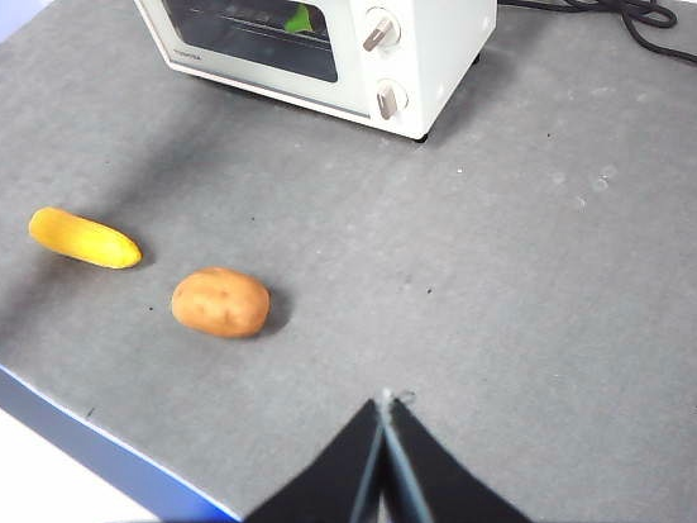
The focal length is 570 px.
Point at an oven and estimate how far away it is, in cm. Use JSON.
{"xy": [439, 52], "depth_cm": 57.6}
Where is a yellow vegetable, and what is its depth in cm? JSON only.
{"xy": [82, 239], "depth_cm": 58.1}
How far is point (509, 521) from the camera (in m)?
0.079
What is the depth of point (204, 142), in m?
0.684
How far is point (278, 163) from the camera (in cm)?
65.4
